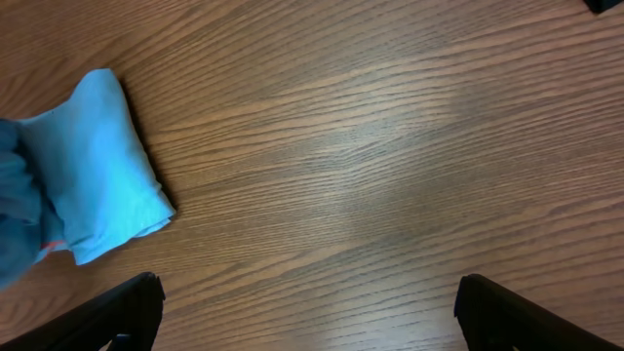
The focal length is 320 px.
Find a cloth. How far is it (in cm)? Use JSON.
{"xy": [102, 203], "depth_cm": 33.1}
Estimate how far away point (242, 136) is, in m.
0.34
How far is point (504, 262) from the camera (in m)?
0.28
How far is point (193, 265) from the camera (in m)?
0.35
